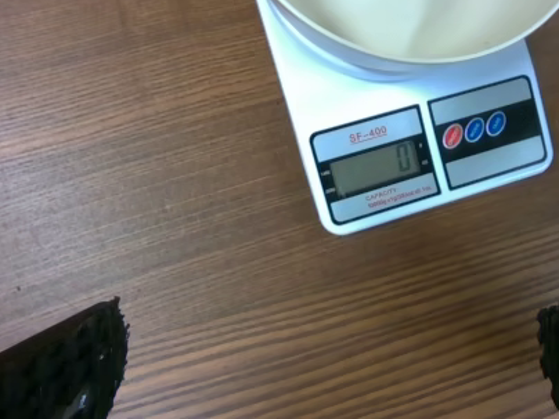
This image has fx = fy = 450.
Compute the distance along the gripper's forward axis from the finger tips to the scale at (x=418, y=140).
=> 0.176 m.
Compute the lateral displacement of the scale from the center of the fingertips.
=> Right: 0.044 m.
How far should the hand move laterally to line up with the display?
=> Right: 0.026 m.
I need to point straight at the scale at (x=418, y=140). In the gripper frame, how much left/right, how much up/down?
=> Right: 0.044 m, down: 0.028 m.
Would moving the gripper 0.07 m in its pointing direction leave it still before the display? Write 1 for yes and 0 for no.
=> 1
